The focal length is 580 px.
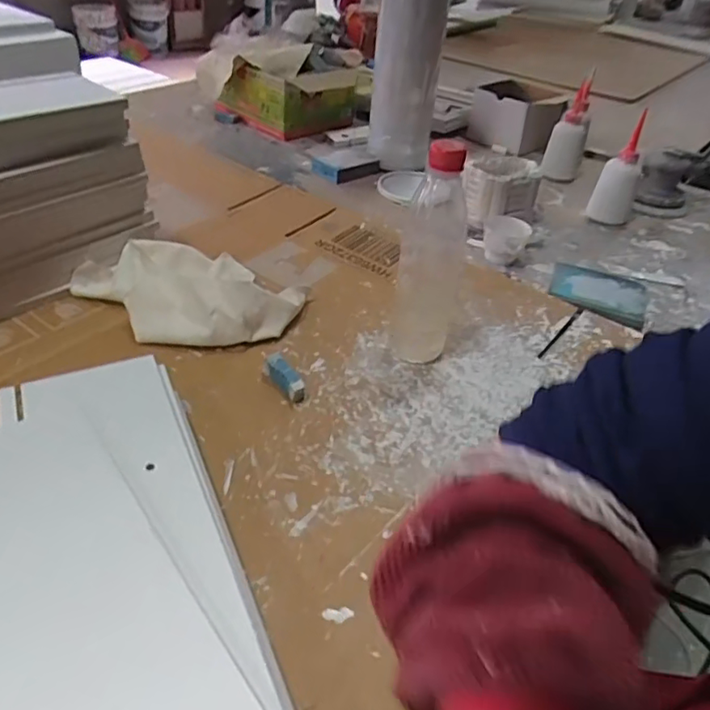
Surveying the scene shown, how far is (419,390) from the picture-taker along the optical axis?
1.925 ft

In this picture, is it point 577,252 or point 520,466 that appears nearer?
point 520,466

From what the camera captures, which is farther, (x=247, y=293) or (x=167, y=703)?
(x=247, y=293)

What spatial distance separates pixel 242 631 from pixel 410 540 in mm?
132

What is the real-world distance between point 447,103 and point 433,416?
881 mm

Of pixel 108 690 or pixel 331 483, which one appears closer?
pixel 108 690

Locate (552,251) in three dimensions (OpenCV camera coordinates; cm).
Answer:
(29.1, -15.2, 85.8)

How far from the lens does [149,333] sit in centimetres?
60.9

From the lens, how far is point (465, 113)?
1223 millimetres

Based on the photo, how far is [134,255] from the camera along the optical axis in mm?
686

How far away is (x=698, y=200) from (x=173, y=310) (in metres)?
0.92

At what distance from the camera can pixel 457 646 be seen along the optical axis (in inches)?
8.49

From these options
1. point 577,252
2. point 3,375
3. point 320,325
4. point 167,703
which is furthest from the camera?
point 577,252

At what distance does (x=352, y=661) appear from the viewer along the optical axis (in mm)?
378

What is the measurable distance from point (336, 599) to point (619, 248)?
70.6 cm

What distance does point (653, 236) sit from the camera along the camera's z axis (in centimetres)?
92.2

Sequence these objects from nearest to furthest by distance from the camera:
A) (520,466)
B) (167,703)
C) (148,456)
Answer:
(520,466)
(167,703)
(148,456)

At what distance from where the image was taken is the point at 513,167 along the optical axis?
881 mm

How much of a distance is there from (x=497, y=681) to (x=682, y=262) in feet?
2.67

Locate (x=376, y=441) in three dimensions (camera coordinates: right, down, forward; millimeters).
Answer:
(19, 78, 528)

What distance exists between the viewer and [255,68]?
41.15 inches

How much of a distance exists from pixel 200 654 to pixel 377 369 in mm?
347

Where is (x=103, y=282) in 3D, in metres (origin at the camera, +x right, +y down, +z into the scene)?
(-0.288, -0.083, 0.666)
